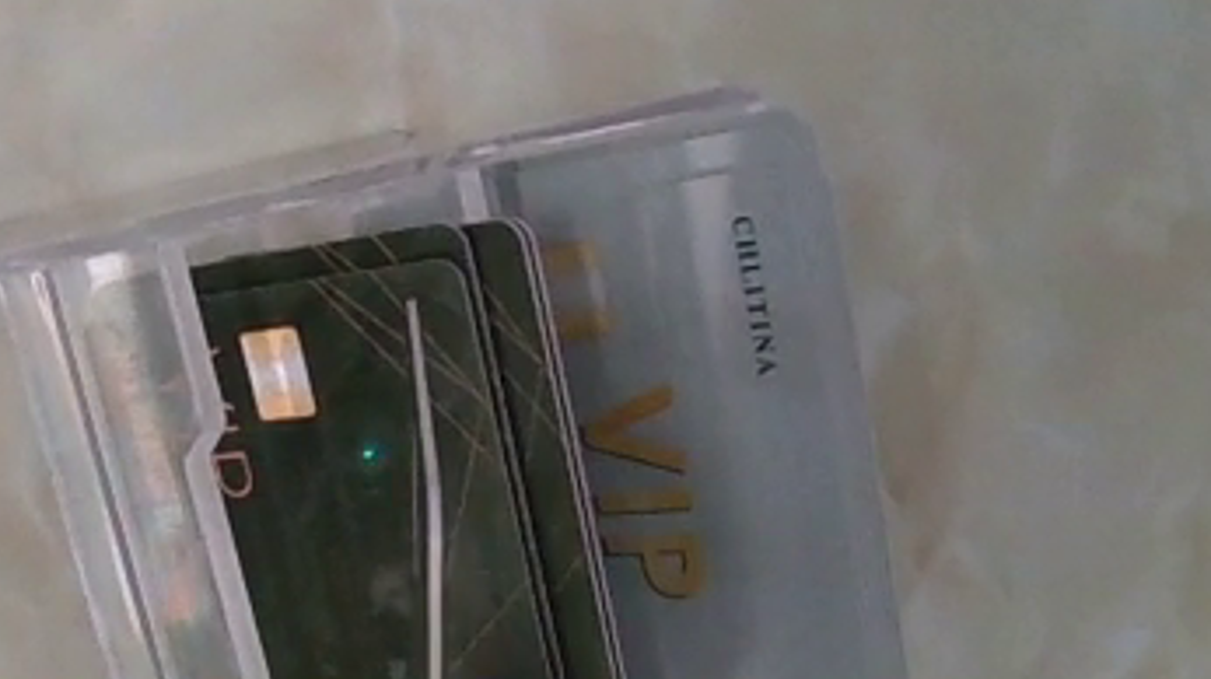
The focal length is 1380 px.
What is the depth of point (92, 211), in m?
0.193
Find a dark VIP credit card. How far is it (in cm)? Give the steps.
Pixel: (316, 358)
Endpoints: (252, 610), (522, 550)
Span in the image = √((522 − 252)² + (610 − 550)²) = 277 px
Physical span ≈ 3.2 cm
Distance = focal length × physical span ÷ span in the image = 1380 × 3.2 ÷ 277 = 15.9 cm
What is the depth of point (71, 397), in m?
0.195
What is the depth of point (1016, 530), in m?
0.249
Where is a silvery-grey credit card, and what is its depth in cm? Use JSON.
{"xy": [687, 236], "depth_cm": 15.3}
